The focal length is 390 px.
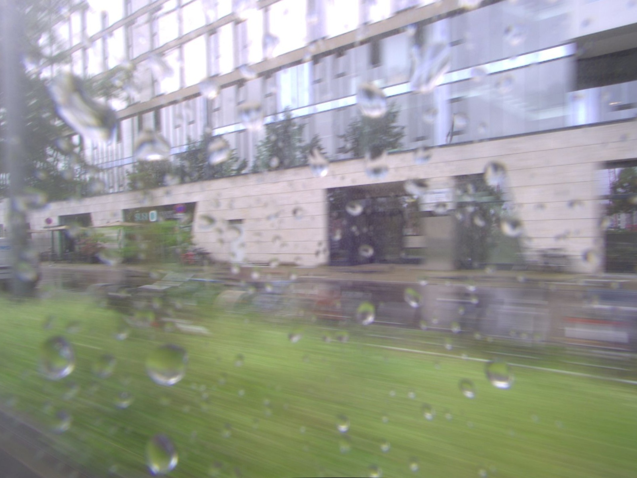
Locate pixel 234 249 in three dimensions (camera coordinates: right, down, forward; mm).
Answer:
(-4871, 568, 23013)

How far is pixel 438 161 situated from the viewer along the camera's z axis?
1581 centimetres

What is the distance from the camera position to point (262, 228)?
2139cm

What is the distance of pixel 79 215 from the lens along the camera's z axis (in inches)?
1291

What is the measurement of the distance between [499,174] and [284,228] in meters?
10.6

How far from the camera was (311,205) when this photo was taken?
64.1ft

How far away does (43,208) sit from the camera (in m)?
36.5

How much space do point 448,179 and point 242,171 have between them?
1254 centimetres

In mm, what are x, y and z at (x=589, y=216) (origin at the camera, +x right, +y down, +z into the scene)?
(9167, -753, 12830)

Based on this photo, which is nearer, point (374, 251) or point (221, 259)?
point (374, 251)

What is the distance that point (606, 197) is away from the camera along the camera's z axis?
12925 mm

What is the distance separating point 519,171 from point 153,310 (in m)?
13.9

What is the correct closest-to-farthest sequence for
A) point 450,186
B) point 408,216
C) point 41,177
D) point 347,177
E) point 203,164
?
point 41,177 < point 450,186 < point 347,177 < point 408,216 < point 203,164

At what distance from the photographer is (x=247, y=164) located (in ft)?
73.6

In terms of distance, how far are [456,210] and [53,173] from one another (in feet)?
49.5

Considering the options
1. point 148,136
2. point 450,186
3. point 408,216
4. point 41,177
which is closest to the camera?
point 148,136

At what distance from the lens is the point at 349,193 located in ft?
61.0

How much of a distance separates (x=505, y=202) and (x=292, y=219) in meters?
10.2

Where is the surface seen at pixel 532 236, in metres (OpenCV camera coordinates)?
(7.74, -0.10, 13.82)

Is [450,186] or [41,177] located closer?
[41,177]

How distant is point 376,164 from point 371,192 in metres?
2.71

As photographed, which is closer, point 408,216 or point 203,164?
point 408,216

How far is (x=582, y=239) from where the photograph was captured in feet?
42.4
